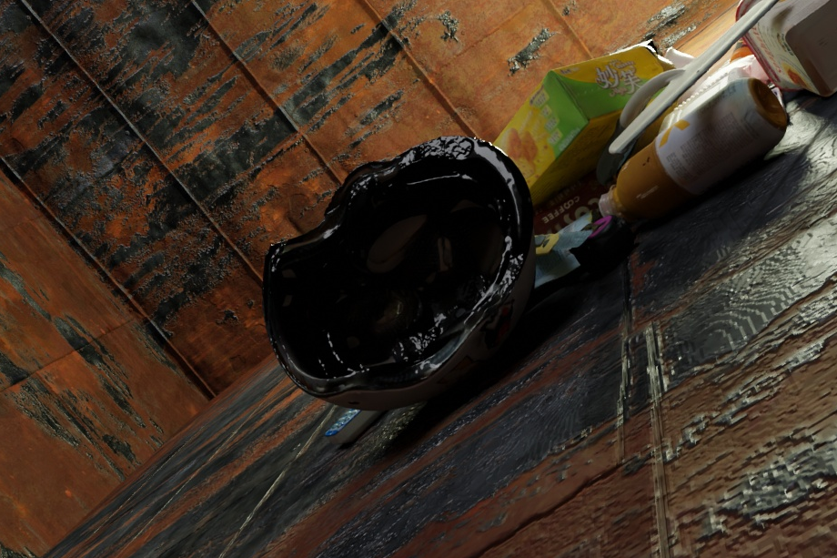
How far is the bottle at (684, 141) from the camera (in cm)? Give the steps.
Endpoints: (601, 209), (777, 96)
Real size ≈ 19.1 cm
Size in pixels = √((777 − 601)² + (209 − 96)²) = 209 px
Focal length ≈ 830 px
Depth = focal length × real size ÷ size in pixels = 830 × 19.1 ÷ 209 = 75.9 cm
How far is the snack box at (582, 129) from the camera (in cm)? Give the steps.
Endpoints: (653, 45), (531, 199)
Real size ≈ 21.7 cm
Size in pixels = √((653 − 531)² + (199 − 45)²) = 196 px
Depth = focal length × real size ÷ size in pixels = 830 × 21.7 ÷ 196 = 91.9 cm
